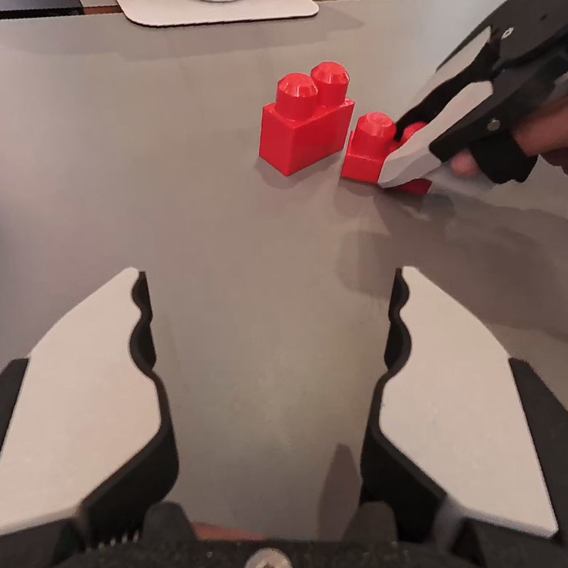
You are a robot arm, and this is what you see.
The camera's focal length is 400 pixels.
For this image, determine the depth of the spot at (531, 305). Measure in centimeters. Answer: 24.4 cm
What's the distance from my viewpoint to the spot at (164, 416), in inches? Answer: 2.9 in
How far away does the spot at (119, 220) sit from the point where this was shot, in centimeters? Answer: 24.6 cm
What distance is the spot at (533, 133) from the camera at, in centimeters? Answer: 21.4 cm
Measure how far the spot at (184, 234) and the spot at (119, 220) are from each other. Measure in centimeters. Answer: 4.1 cm
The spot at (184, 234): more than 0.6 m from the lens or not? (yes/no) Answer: no
